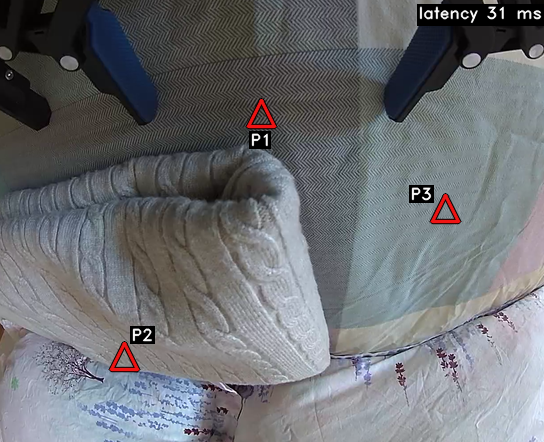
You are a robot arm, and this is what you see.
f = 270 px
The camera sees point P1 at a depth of 10.9 centimeters.
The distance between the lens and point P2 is 18.6 centimeters.
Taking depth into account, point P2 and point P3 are 26.4 centimeters apart.
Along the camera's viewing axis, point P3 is 14.5 centimeters out.
